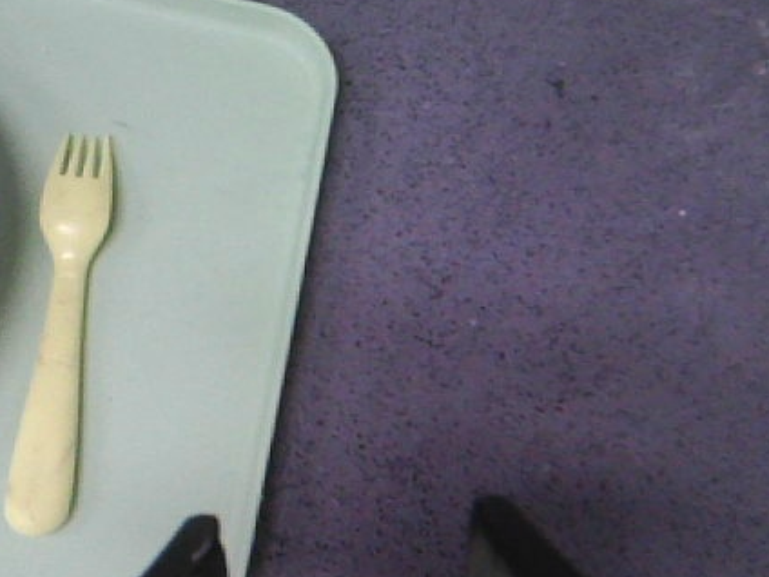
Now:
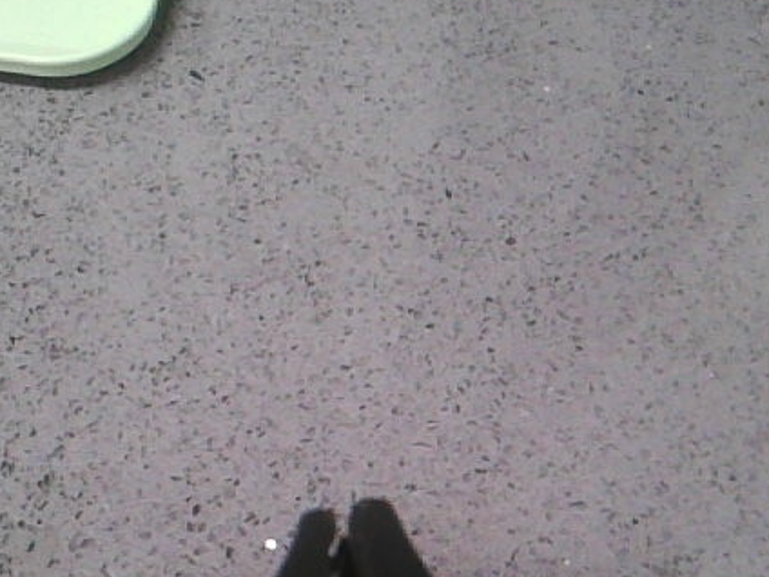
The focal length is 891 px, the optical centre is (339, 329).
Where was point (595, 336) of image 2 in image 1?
out of view
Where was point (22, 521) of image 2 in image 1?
out of view
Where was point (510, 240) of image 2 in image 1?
out of view
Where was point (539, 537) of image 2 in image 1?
out of view
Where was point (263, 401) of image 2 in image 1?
out of view
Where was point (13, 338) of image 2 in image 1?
out of view
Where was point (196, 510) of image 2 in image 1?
out of view
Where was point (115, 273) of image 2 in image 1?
out of view
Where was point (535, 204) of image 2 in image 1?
out of view
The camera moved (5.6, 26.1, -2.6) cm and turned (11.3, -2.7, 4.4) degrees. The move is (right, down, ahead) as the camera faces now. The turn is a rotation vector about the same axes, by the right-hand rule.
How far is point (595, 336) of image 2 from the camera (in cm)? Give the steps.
Match in image 1: out of view, so can't triangulate
Depth: about 27.6 cm
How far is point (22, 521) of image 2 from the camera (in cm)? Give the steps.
Match in image 1: out of view, so can't triangulate
Depth: about 23.5 cm
